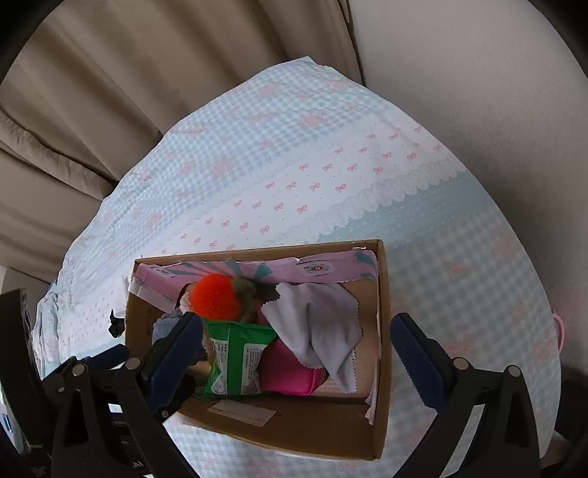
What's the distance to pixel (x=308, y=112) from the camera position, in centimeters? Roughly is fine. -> 39 centimeters.
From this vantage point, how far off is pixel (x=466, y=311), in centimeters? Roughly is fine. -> 19 centimeters.
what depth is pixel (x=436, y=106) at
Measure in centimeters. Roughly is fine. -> 37 centimeters.
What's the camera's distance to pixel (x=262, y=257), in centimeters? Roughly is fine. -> 19 centimeters.
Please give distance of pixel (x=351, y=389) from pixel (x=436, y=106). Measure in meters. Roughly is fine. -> 0.58 meters.
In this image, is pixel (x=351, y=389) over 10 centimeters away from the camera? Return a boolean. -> True
